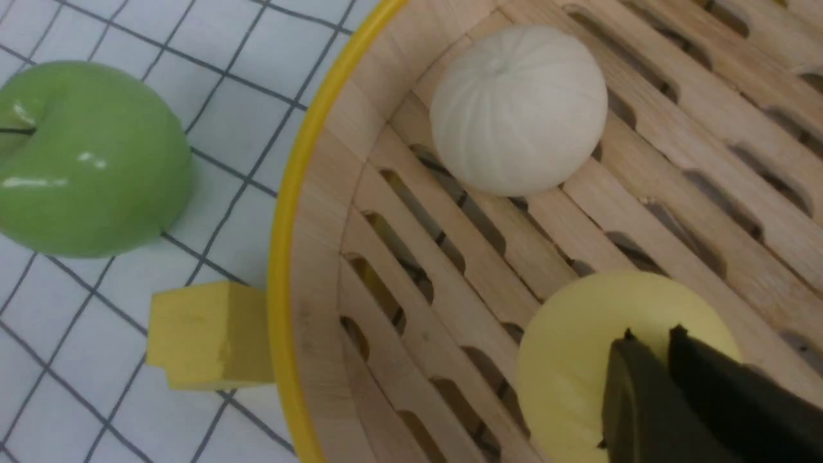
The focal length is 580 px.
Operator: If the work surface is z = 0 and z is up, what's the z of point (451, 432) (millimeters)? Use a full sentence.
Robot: Point (451, 432) is 24 millimetres above the work surface.
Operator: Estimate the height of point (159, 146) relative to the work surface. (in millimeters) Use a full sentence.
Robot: Measured up from the work surface, point (159, 146) is at 41 millimetres.
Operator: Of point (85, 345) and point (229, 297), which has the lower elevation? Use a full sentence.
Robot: The one that's lower is point (85, 345).
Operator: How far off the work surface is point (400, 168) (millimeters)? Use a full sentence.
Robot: Point (400, 168) is 26 millimetres above the work surface.
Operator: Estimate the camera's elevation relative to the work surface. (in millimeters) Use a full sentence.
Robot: The camera is 202 millimetres above the work surface.
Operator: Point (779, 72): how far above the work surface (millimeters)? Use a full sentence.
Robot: Measured up from the work surface, point (779, 72) is at 24 millimetres.
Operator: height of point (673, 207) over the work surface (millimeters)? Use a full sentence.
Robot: Point (673, 207) is 25 millimetres above the work surface.
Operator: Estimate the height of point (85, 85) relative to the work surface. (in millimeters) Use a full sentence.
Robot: Relative to the work surface, the height of point (85, 85) is 63 millimetres.
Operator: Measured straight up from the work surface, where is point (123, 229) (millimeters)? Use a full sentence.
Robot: Measured up from the work surface, point (123, 229) is at 37 millimetres.
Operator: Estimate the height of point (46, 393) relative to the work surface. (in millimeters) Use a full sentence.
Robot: Point (46, 393) is 0 millimetres above the work surface.
